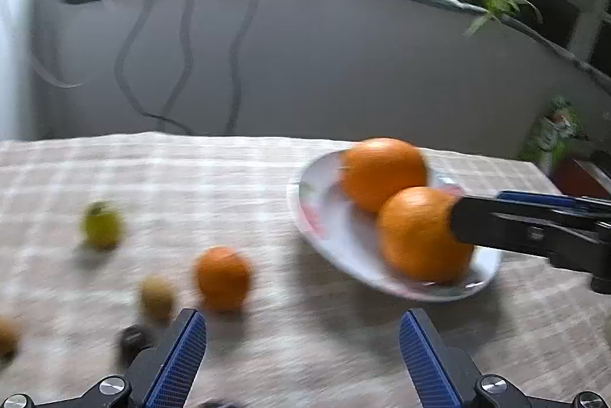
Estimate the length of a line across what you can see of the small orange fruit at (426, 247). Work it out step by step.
Real size ≈ 6.8 cm
Edges: (405, 189), (439, 282)
Size in the image = √((439 − 405)² + (282 − 189)²) = 99 px
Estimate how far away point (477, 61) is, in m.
0.68
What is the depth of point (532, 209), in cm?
11.2
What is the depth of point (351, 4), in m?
0.55
